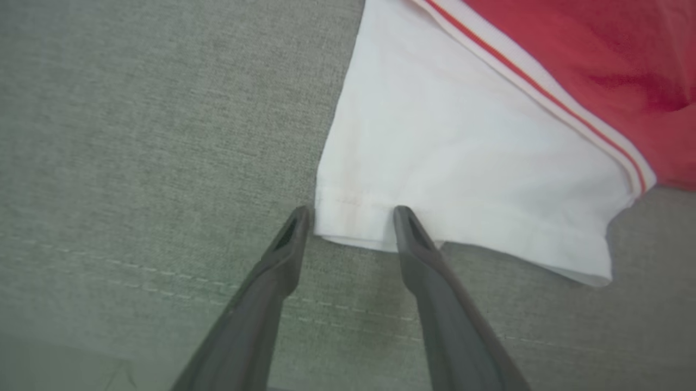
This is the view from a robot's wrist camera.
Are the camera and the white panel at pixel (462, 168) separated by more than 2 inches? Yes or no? yes
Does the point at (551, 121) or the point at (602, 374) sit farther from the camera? the point at (551, 121)
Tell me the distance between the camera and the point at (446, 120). approx. 4.8 inches
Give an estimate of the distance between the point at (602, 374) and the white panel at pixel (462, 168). approx. 4.3 inches
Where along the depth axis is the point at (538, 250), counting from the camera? approx. 4.5 inches
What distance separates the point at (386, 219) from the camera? approx. 4.4 inches
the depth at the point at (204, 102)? approx. 4.2 inches
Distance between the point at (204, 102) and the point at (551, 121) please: approx. 6.4 inches
